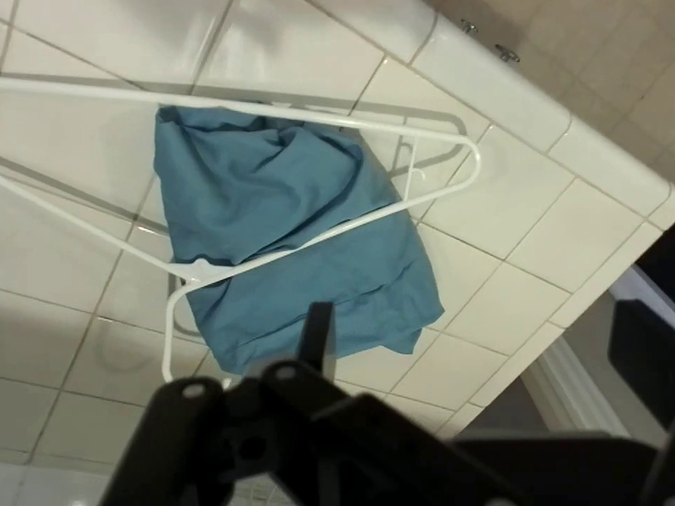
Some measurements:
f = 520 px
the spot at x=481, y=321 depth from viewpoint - 22.7 in
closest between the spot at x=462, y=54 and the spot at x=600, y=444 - the spot at x=600, y=444
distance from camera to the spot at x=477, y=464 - 3.0 in
